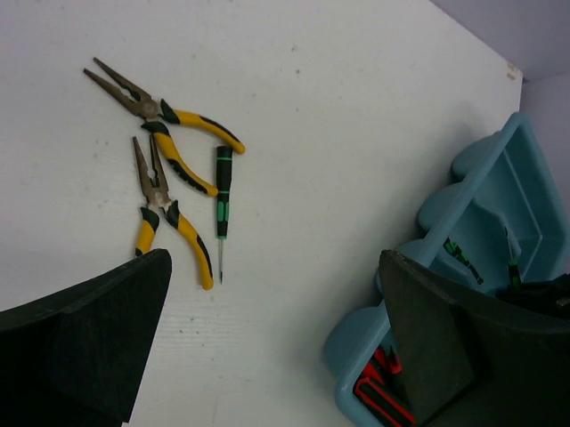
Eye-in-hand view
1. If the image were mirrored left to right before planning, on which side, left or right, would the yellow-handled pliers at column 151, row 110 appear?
right
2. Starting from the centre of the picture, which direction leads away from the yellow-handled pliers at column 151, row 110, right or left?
right
